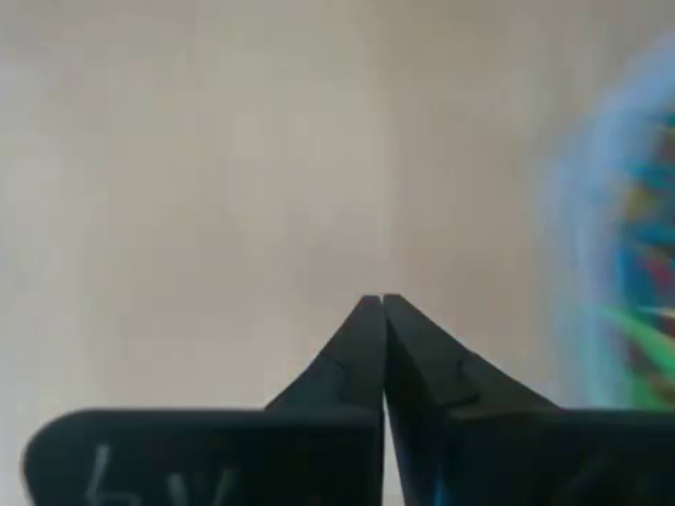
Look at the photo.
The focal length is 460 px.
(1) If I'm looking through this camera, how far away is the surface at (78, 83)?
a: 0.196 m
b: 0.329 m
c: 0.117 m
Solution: a
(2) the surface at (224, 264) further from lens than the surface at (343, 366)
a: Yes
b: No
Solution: a
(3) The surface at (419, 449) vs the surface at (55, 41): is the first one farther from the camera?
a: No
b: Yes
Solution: a
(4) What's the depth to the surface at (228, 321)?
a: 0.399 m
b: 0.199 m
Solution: b
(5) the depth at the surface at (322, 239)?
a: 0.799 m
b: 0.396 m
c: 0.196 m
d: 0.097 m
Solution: c
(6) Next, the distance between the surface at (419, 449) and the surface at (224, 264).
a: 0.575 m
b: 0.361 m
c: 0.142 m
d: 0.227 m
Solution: c
